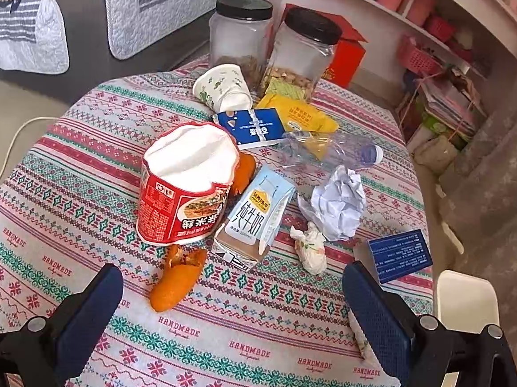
To push the paper cup seen at [223, 90] closer to the tissue wad, which way in the camera image should the gripper shove it, right or left? right
Moving the orange peel away from the photo's centre by pushing: which side is the pusher on, left or right? right
Is the orange peel closer to the left or right edge of the photo? left
Placing cropped thumbnails of the red noodle cup seen at [185, 185] and the tissue wad side by side in their original left-to-right order, which would be at the left end, the red noodle cup seen at [185, 185] or the tissue wad? the red noodle cup
Sorting objects by depth in ascending order, with depth measured from the camera, which comes last, the red noodle cup seen at [185, 185] or the paper cup seen at [223, 90]? the paper cup
If the camera's near clipping plane were pushed steadily outward, which of the red noodle cup seen at [185, 185] or the paper cup seen at [223, 90] would get clipped first? the red noodle cup
